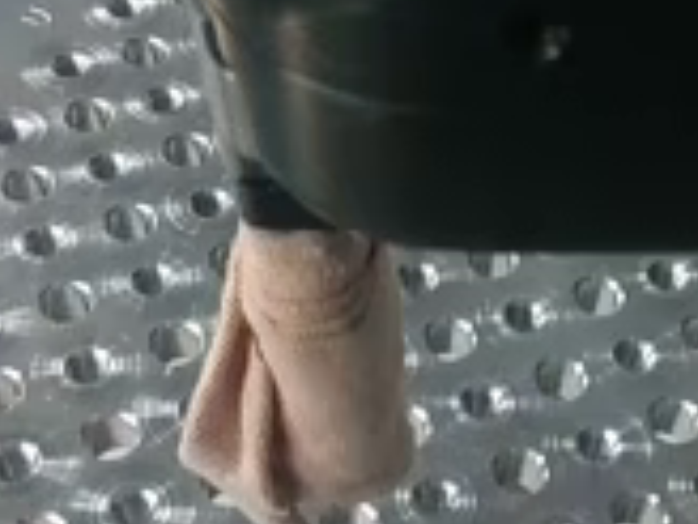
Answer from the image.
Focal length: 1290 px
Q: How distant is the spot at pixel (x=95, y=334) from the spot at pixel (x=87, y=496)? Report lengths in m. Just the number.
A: 0.031
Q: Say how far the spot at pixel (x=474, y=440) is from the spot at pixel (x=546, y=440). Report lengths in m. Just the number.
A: 0.012
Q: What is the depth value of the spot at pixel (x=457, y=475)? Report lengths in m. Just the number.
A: 0.200
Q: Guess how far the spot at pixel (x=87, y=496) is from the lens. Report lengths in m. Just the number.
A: 0.198
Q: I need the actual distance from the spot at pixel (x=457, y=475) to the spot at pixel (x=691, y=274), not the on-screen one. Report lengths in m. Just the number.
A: 0.061
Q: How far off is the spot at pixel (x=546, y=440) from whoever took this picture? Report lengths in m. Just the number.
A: 0.204
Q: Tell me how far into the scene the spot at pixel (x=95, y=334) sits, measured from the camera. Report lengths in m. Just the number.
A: 0.218
